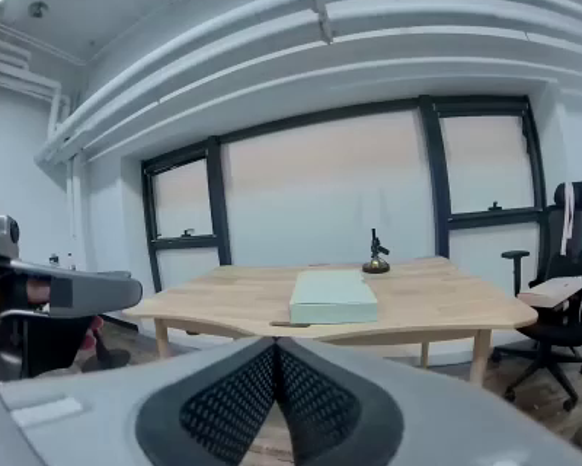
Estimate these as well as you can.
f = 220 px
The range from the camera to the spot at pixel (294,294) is 0.64 m.
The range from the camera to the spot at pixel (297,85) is 1.23 m.
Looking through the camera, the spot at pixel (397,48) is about 1.01 m away.
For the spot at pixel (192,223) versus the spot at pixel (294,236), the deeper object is the spot at pixel (192,223).
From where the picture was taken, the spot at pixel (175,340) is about 2.01 m away.
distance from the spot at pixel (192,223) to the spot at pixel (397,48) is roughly 2.04 m
